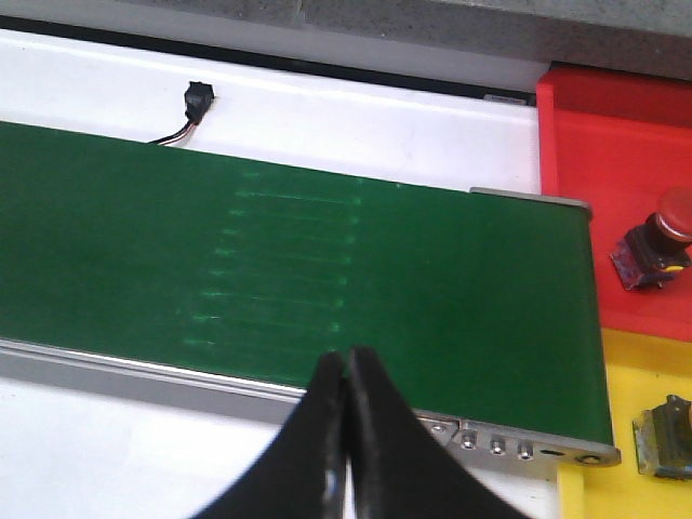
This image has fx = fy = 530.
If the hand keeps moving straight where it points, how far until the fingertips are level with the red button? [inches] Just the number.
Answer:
9.1
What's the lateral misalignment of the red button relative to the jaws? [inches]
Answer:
8.1 right
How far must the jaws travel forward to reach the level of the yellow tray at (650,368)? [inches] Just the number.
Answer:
8.1
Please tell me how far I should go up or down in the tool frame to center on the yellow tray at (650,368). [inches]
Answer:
5.0 down
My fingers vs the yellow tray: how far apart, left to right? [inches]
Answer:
7.8 right
